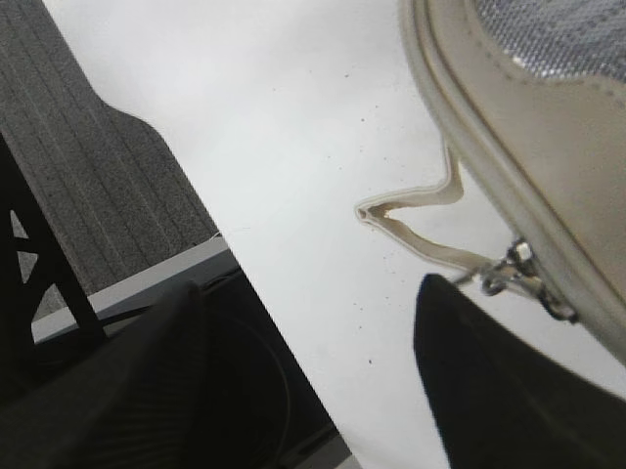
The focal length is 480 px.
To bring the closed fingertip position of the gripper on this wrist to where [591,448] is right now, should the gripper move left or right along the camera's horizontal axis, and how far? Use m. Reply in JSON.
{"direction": "right", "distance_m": 0.033}

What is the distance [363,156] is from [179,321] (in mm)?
178

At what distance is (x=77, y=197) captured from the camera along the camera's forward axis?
128.2 centimetres

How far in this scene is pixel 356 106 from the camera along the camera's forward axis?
0.263 metres

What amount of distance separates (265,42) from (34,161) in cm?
129.9

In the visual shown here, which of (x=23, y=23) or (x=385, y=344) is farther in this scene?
(x=23, y=23)

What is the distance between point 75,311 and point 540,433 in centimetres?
53.7

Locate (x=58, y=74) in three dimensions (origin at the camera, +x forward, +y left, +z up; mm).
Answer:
(1321, 701, 388)

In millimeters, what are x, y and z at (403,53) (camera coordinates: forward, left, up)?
(254, -46, 86)

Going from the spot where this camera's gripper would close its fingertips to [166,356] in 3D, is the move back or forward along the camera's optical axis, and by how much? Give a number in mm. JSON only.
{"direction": "back", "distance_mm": 27}

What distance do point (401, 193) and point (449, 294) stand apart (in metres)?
0.150

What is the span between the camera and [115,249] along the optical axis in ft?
4.032

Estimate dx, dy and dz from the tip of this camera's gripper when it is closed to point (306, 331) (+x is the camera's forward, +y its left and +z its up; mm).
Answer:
(150, 4, -39)

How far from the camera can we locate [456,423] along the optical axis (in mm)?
96

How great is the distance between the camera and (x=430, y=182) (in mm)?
246

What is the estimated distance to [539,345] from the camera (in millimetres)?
227

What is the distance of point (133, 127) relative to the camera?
1223 millimetres

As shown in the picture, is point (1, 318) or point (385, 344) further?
point (1, 318)

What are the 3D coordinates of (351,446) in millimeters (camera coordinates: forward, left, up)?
(260, -20, -123)

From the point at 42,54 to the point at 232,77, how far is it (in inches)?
51.97

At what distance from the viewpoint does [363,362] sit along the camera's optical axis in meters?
0.258

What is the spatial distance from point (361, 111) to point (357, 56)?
0.031m

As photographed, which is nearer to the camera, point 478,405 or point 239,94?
point 478,405

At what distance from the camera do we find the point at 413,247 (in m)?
0.249

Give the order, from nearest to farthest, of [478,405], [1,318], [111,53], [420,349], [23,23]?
1. [478,405]
2. [420,349]
3. [111,53]
4. [1,318]
5. [23,23]

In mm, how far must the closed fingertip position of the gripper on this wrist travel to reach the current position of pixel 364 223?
143

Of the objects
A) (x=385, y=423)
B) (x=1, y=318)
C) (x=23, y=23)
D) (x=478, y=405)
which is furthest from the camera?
(x=23, y=23)
